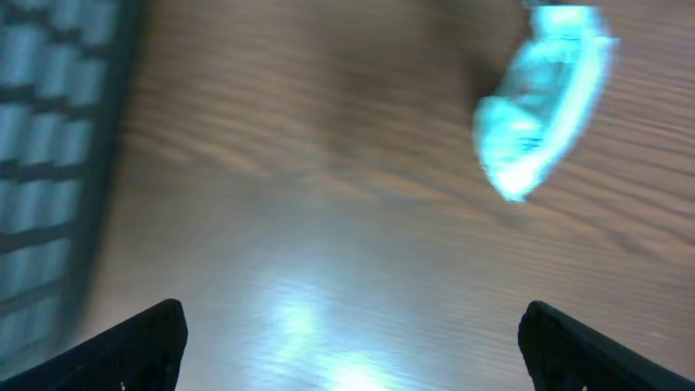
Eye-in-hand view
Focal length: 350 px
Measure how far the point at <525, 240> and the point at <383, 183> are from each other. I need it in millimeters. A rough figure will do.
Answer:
108 millimetres
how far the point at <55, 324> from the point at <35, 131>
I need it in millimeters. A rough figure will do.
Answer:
132 millimetres
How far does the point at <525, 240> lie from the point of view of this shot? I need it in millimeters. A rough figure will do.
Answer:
248 millimetres
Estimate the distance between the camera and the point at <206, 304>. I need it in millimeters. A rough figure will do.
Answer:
257 millimetres
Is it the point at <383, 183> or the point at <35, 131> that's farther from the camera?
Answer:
the point at <383, 183>
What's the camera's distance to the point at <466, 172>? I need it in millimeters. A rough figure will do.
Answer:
249 millimetres
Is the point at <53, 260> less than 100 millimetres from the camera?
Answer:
no
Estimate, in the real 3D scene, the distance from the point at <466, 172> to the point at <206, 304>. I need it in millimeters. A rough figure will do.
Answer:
210 millimetres
